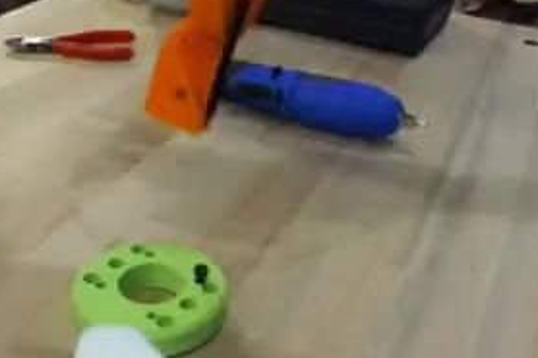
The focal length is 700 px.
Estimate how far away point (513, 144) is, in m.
0.634
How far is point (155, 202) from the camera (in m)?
0.519
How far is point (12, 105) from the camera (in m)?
0.632
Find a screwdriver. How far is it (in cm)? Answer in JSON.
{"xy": [343, 107], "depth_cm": 59.6}
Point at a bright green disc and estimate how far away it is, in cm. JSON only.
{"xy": [149, 287], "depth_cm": 43.0}
